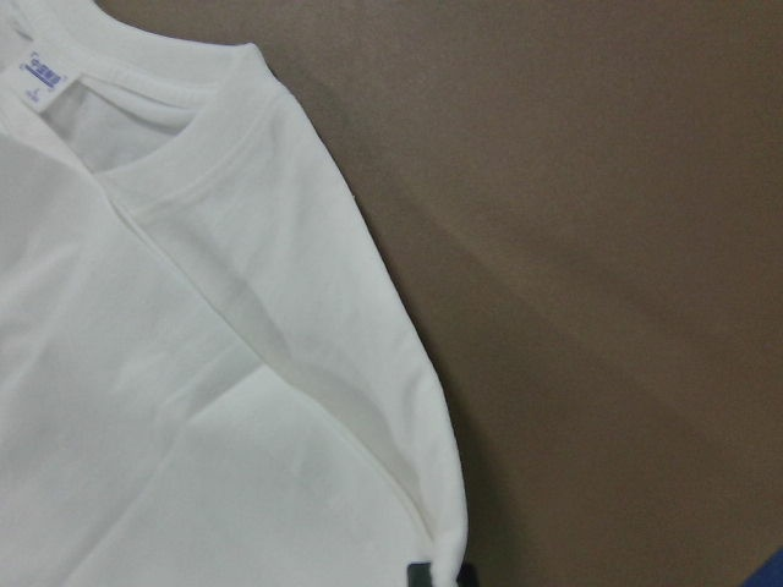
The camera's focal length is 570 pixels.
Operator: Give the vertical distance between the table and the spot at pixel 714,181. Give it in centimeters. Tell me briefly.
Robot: Its height is 0.0 cm.
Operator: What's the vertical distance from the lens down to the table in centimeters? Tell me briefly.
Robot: The camera is at 19.3 cm.
